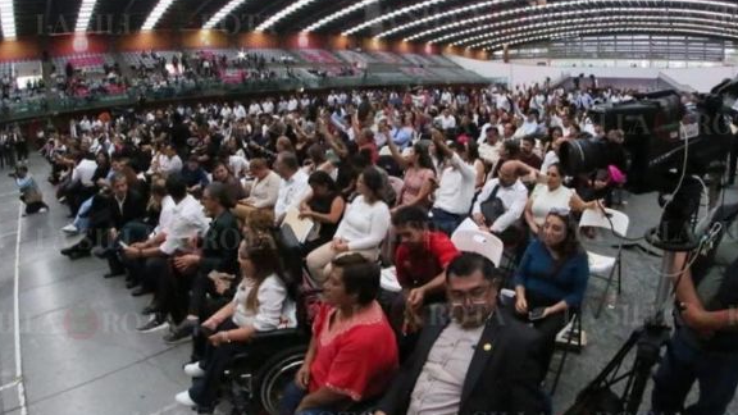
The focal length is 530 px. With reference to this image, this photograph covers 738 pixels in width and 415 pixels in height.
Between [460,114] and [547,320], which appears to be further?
[460,114]

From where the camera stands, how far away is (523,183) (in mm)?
5056

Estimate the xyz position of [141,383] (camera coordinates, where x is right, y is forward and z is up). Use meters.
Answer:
(-1.59, 3.82, -1.24)

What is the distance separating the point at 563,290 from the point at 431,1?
2739cm

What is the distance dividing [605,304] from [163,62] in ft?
86.2

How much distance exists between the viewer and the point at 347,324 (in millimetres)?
2521

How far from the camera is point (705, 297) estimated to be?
2.08 m

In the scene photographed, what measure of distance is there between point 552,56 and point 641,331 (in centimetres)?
5025

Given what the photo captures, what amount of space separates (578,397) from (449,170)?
276 centimetres

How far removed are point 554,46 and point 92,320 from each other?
161 feet

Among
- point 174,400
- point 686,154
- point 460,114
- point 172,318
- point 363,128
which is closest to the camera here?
point 686,154

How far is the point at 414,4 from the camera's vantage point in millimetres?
28316

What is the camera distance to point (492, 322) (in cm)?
220

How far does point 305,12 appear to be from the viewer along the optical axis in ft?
95.5

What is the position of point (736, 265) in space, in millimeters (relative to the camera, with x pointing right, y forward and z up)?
(1436, 1990, -228)

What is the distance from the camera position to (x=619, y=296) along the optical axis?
442 centimetres

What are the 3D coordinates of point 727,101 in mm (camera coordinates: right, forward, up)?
(1554, 2238, 458)

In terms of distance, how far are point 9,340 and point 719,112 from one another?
547 cm

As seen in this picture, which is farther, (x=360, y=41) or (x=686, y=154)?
(x=360, y=41)

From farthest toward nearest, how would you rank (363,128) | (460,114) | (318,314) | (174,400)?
(460,114), (363,128), (174,400), (318,314)

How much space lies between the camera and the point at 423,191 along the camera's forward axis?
191 inches

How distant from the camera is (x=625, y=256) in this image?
209 inches
